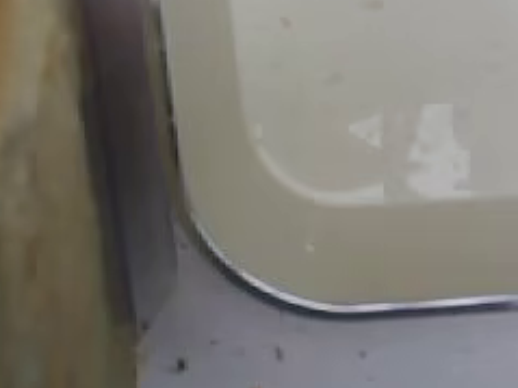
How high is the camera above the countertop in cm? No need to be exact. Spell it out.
nineteen centimetres
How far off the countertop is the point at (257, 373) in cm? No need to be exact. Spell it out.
zero centimetres
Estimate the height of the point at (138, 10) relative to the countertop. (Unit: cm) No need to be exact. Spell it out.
two centimetres
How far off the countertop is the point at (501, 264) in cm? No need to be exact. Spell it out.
two centimetres
